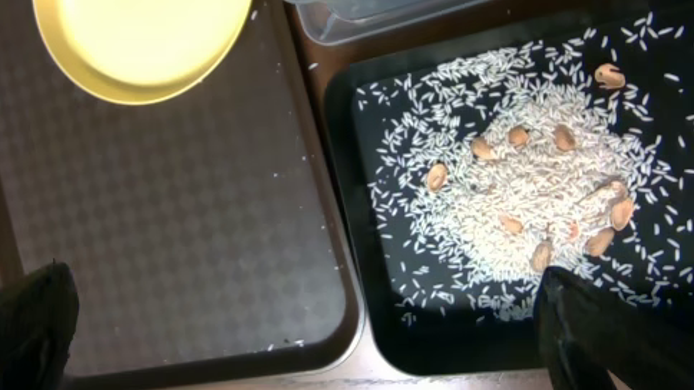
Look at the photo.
- Before approaching the black tray seen at x=449, y=344, how far must I move horizontally and vertically to be lined up? Use a full sentence.
- The sideways and vertical offset from the gripper's axis to the black tray seen at x=449, y=344 is 0.094 metres right and 0.172 metres down.
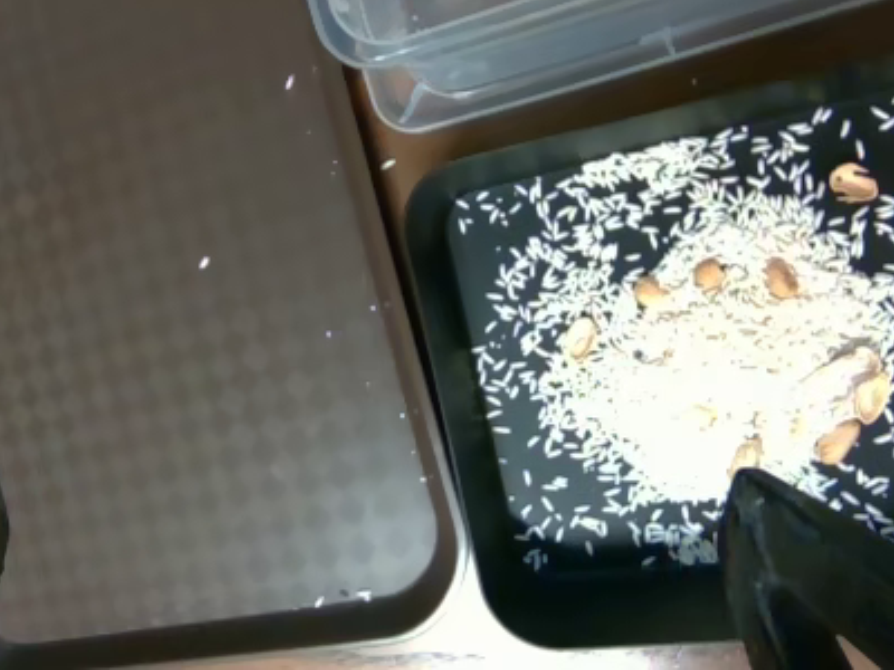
- Before approaching the black tray seen at x=586, y=604, how far must I move horizontally and vertically to be lined up? Use a full sentence.
- The sideways and vertical offset from the gripper's axis to the black tray seen at x=586, y=604 is 0.094 metres right and 0.176 metres down.
